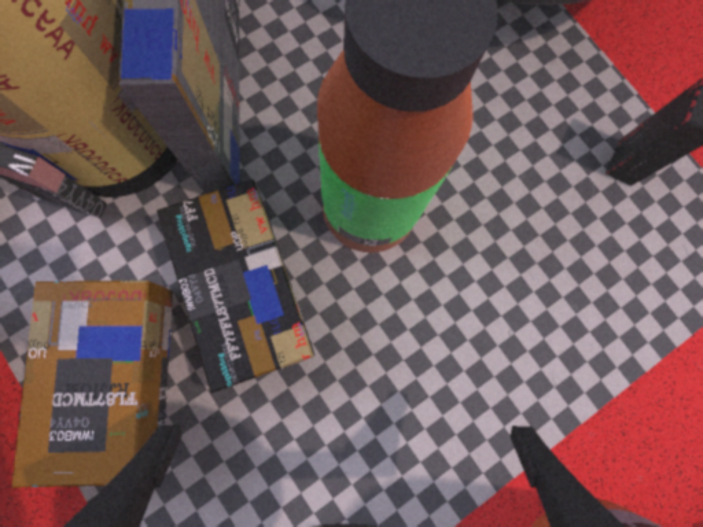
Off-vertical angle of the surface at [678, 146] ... 0 deg
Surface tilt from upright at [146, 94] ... 0 deg
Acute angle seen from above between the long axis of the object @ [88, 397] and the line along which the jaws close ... 89 deg
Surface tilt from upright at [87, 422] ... 90 deg
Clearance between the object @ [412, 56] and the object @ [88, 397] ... 7.3 centimeters
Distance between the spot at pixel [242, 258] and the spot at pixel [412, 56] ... 11.6 centimeters
